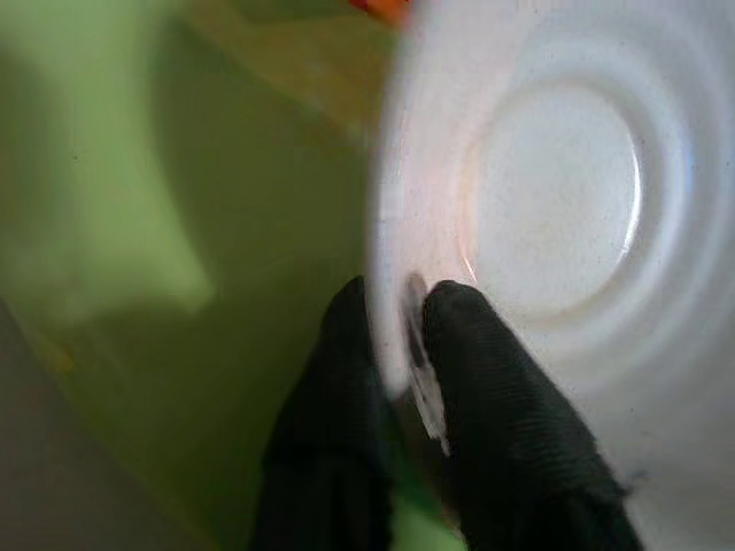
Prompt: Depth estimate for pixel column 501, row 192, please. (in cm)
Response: around 12.2 cm

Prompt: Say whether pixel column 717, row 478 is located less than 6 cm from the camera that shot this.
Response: no

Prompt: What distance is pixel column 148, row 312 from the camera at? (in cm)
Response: around 9.1 cm

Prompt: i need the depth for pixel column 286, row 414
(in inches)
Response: around 2.5 in

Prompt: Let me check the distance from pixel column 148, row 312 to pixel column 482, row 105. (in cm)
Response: around 8.9 cm

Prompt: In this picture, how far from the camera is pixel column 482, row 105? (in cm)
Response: around 11.2 cm

